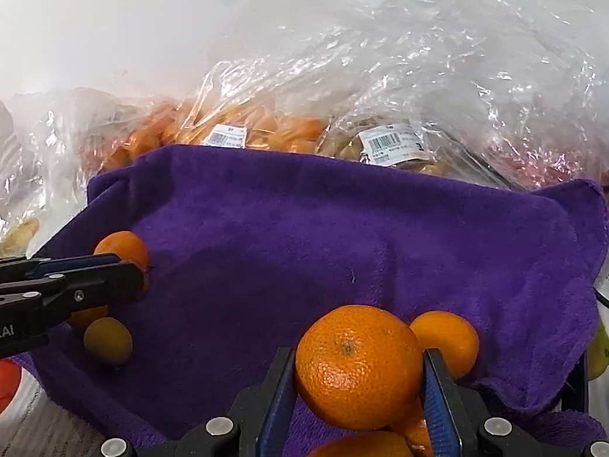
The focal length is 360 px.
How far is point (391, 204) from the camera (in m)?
0.240
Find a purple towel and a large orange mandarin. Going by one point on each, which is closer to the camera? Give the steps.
Purple towel: pixel (258, 244), depth ≈ 23.1 cm
Large orange mandarin: pixel (359, 360), depth ≈ 10.0 cm
Comparison: 10.0 < 23.1
Closer to the camera: large orange mandarin
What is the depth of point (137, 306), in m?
0.191
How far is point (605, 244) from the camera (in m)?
0.188
